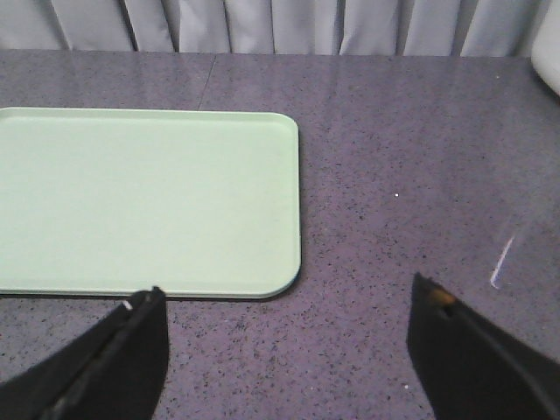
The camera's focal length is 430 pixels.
Q1. What's the distance to the spot at [468, 331] from the camera position? Give it in inches.
A1. Maybe 3.4in.

Q2. What's the distance to the spot at [373, 132] from the camera position? Give it in inches.
A2. Maybe 20.5in.

Q3. What's the distance to the spot at [289, 80] from the camera position? Give it in inches.
A3. Maybe 24.4in.

Q4. What's the distance to the spot at [28, 311] from the camera position? Give it in inches.
A4. Maybe 13.1in.

Q5. What's the distance to the spot at [372, 68] from the camera position? Give it in inches.
A5. Maybe 25.5in.

Q6. What's the distance to the spot at [425, 248] from the camera position? Give it in inches.
A6. Maybe 15.0in.

Q7. Find the real distance, not the image one, between the spot at [373, 132] and the spot at [289, 80]. Give it in inches.
A7. That's roughly 6.6in.

Q8. How far off is the spot at [406, 148] from whoever took this picture? Give it in inches.
A8. Looks like 19.5in.

